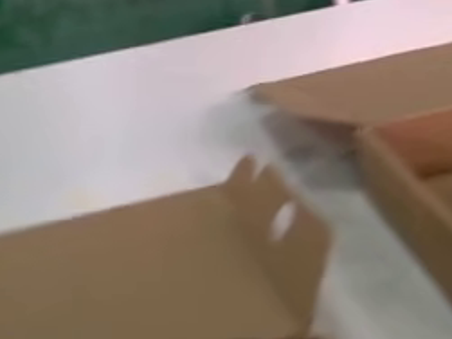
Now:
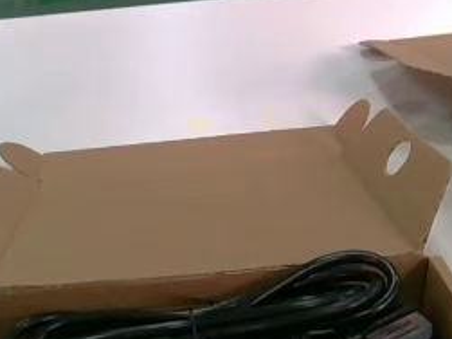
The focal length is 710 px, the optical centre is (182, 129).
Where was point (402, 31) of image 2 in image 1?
[294, 68]
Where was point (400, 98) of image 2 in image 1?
[291, 143]
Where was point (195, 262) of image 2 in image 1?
out of view
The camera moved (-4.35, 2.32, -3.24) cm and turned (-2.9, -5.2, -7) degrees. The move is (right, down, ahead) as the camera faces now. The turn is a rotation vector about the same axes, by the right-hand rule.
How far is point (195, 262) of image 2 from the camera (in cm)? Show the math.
In image 1: out of view, so can't triangulate
Depth ≈ 37.9 cm
